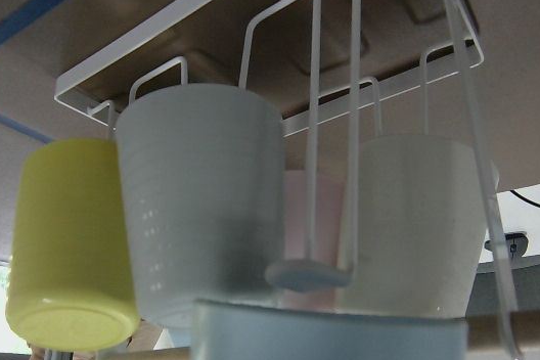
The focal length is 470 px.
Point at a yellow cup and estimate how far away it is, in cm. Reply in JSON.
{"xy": [71, 289], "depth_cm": 19.1}
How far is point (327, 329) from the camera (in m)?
0.106
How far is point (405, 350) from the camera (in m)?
0.107
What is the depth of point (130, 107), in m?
0.192
